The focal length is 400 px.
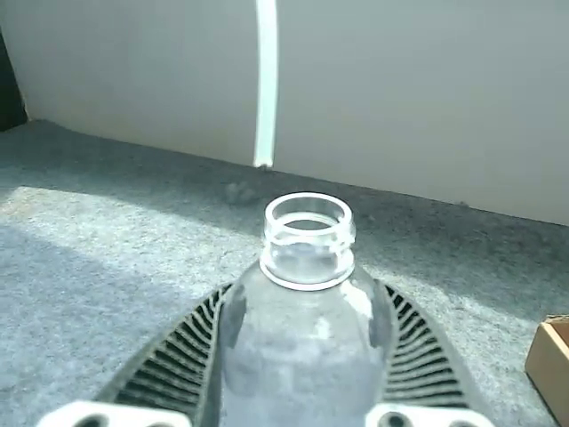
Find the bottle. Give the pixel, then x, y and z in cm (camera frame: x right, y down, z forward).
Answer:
(307, 294), at (0.3, 2.0, 9.9)

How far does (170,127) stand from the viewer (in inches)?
22.55

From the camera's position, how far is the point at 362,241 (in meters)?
0.39

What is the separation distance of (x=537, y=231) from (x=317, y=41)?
302 mm

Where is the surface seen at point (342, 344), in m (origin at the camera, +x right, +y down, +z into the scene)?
(0.011, 0.030, 0.093)

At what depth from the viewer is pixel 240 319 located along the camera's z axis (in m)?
0.10

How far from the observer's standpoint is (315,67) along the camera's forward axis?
45.0 cm

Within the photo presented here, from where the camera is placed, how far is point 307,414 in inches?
3.62

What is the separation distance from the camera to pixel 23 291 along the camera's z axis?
322 mm

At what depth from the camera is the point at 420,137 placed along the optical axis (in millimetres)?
439

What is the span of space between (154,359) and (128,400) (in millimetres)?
11

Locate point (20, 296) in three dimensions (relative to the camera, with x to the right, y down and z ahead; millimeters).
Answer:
(-217, 65, 317)

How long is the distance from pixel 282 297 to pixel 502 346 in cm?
24.4

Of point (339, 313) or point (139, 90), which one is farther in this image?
point (139, 90)

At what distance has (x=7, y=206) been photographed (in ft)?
1.45

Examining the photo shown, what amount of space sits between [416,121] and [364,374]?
38.4 cm

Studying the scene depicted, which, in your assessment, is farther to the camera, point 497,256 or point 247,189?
point 247,189

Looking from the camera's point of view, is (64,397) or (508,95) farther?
(508,95)
